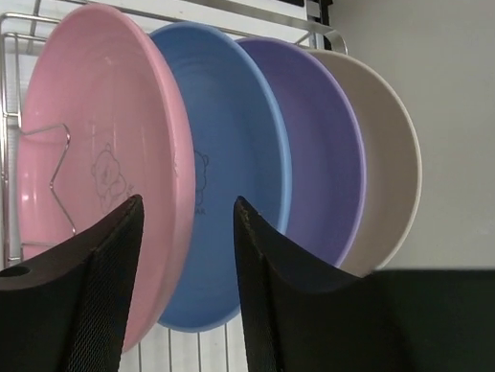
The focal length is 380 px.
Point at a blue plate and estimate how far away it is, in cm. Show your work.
Pixel: (239, 138)
Endpoints: (219, 31), (228, 320)
Span in the image = sqrt((228 - 219)^2 + (320 - 31)^2) = 289 px
Real span ≈ 16.2 cm
Depth = focal length * real span / span in the image = 380 * 16.2 / 289 = 21.3 cm
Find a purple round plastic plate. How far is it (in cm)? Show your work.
Pixel: (327, 149)
Endpoints: (288, 43), (342, 260)
Span in the image = sqrt((342 - 288)^2 + (260 - 43)^2) = 224 px
Real span ≈ 14.0 cm
Depth = focal length * real span / span in the image = 380 * 14.0 / 224 = 23.8 cm
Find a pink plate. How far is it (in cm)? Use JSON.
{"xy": [101, 81], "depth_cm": 22.8}
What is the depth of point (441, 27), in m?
0.445
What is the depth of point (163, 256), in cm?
15.7
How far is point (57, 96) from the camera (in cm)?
25.8
